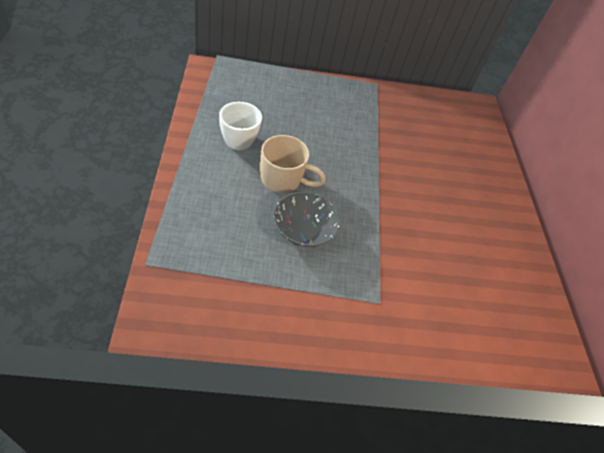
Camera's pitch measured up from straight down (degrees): 38 degrees
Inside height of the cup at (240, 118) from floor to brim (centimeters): 6 cm
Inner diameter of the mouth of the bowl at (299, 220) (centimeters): 11 cm
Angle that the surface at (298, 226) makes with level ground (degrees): 0 degrees
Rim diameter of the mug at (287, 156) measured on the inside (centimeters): 8 cm
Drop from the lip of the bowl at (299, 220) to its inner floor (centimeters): 4 cm
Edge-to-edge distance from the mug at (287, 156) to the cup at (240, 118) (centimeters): 4 cm
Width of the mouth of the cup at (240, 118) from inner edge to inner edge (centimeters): 7 cm
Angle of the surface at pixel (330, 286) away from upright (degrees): 90 degrees
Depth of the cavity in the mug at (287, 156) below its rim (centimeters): 7 cm
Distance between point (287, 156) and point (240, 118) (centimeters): 13 cm
